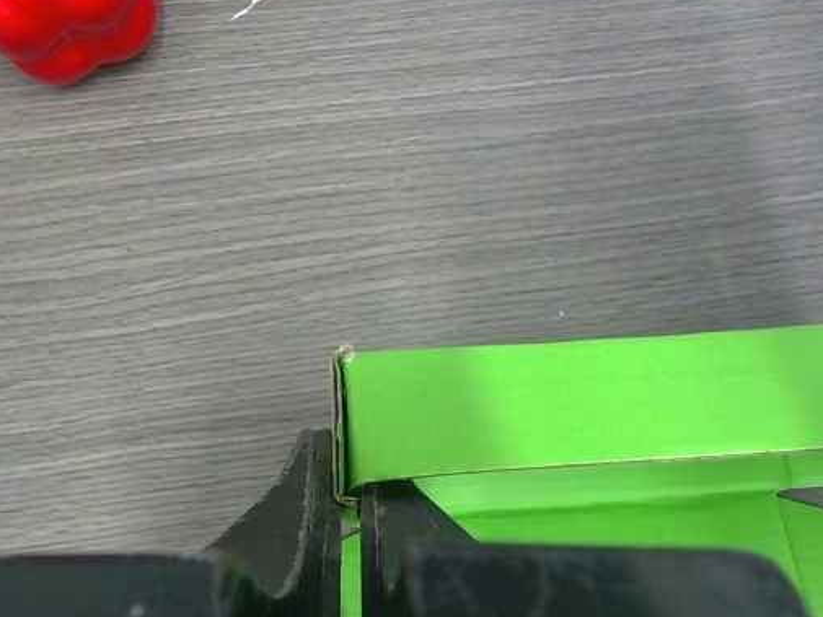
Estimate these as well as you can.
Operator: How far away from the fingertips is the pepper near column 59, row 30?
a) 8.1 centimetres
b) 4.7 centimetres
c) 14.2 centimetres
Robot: c
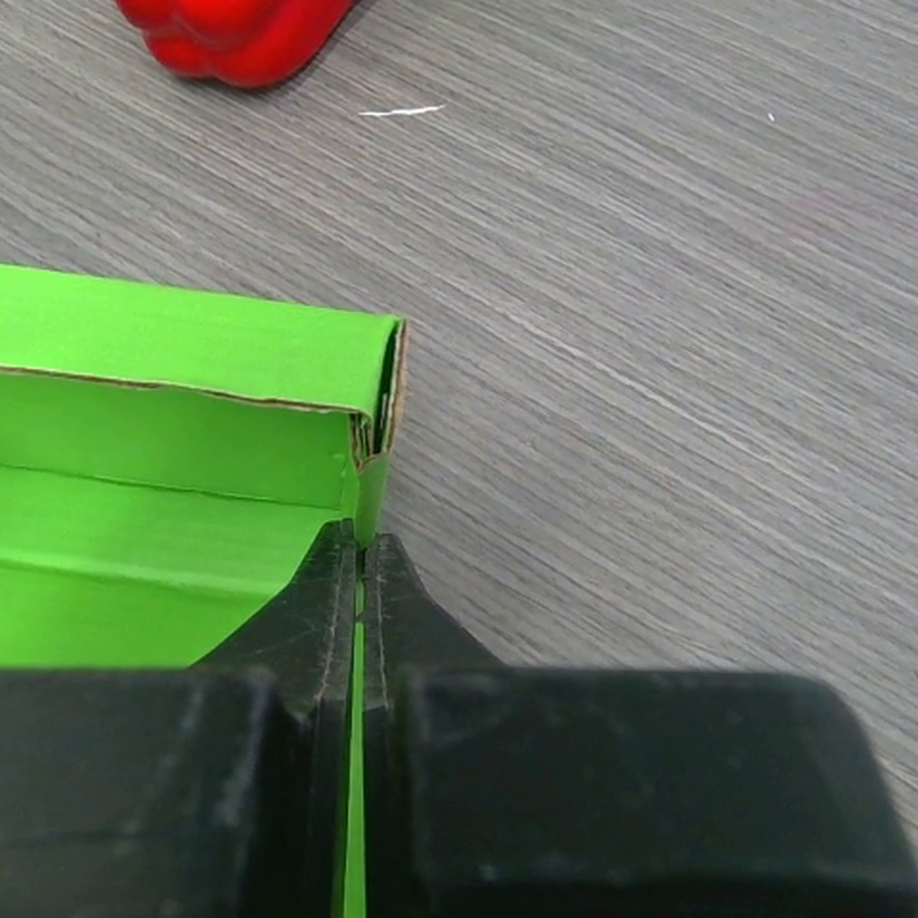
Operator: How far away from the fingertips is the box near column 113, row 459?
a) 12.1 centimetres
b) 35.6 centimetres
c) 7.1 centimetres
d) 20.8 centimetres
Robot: c
